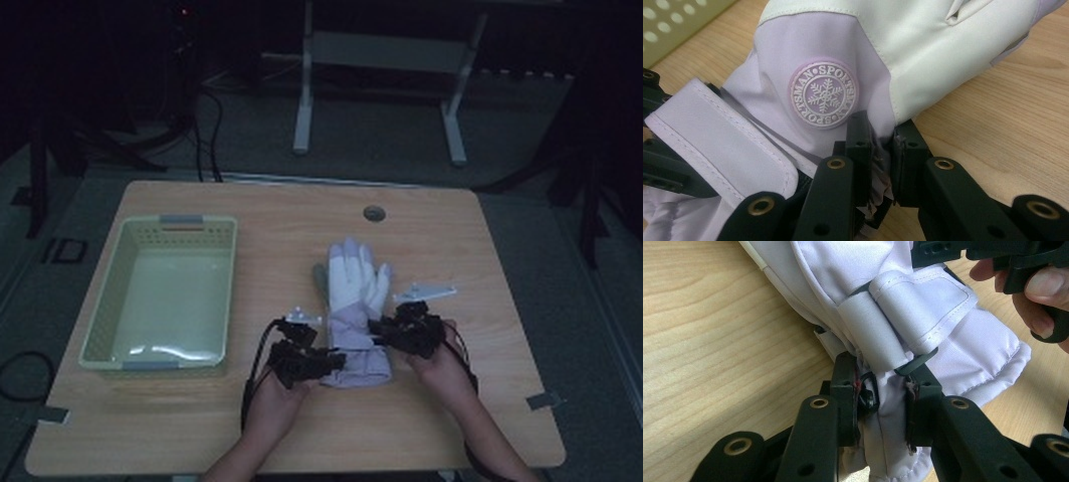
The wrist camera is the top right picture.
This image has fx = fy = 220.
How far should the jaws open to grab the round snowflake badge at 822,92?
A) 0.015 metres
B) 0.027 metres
B
